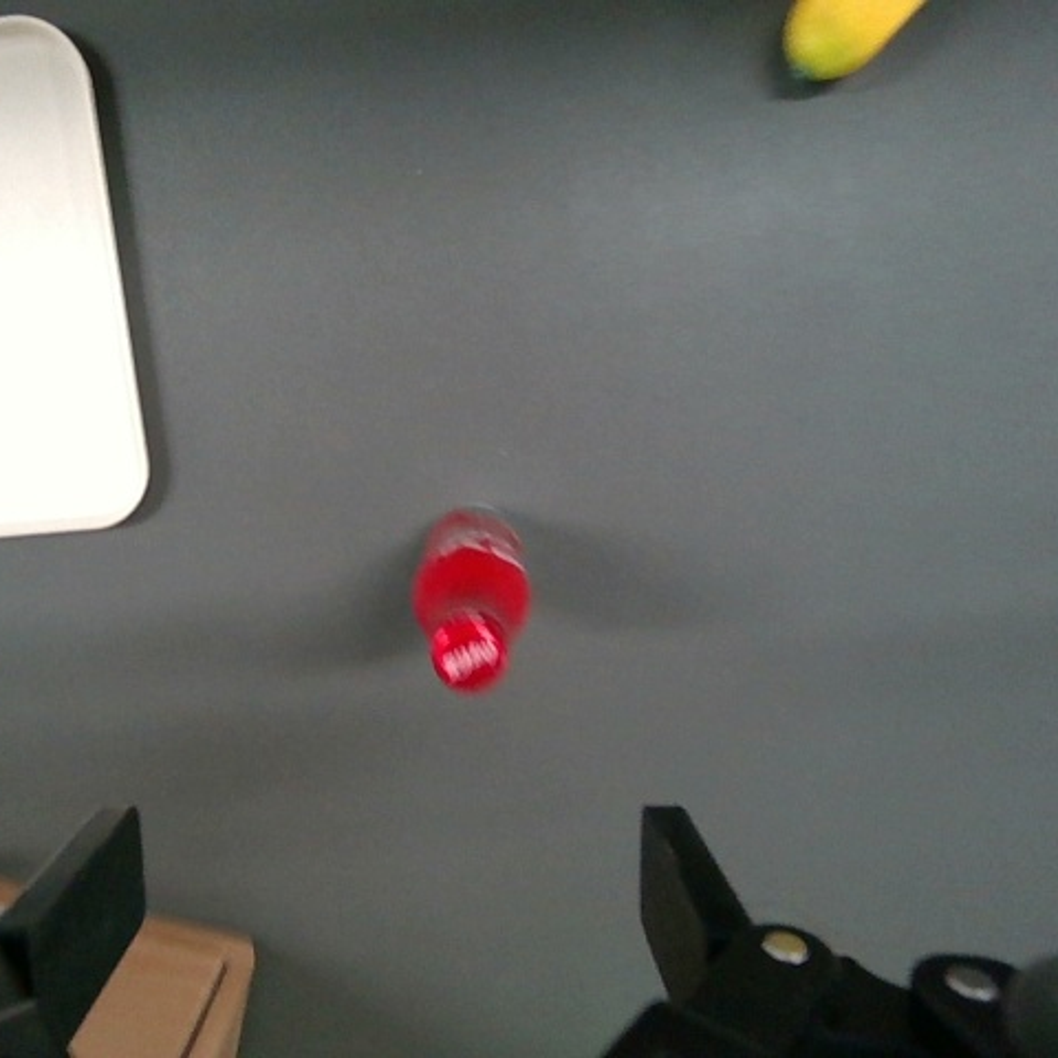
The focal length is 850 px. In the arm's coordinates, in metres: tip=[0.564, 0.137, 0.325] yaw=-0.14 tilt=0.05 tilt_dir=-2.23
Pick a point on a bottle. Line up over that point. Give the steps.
Bottle: at (470, 596)
Going straight down, the gripper lands at: (427, 574)
Error right in the image: about 0.017 m
Error up in the image: about -0.002 m
Image right, in the arm's axes = (cos(yaw), sin(yaw)) = (cos(-0.14), sin(-0.14)) = (0.990, -0.140)
Image up, in the arm's axes = (-sin(yaw), cos(yaw)) = (0.140, 0.990)
Move = error right * image right + error up * image up = 0.017 * (0.990, -0.140) + (-0.002) * (0.140, 0.990) = (0.017, -0.004) m
Goal = tip + move = (0.564, 0.137) + (0.017, -0.004) = (0.581, 0.133) m
Distance to move = sqrt(0.017^2 + (-0.004)^2) = 0.017 m
Lined up already (within 0.02 m)? 0.017 < 0.02, so yes
